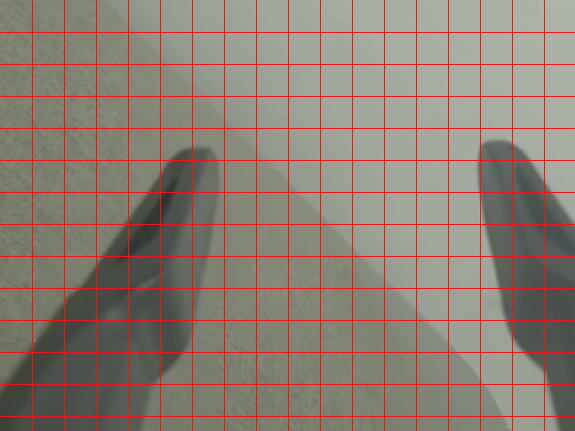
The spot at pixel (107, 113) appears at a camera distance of 0.352 m.
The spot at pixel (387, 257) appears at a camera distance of 0.852 m.
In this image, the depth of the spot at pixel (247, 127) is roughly 0.703 m.
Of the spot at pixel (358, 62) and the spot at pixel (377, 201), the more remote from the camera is the spot at pixel (377, 201).
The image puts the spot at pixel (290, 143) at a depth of 0.720 m.
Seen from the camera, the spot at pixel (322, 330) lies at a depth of 0.438 m.
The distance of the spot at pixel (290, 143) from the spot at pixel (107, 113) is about 0.382 m.
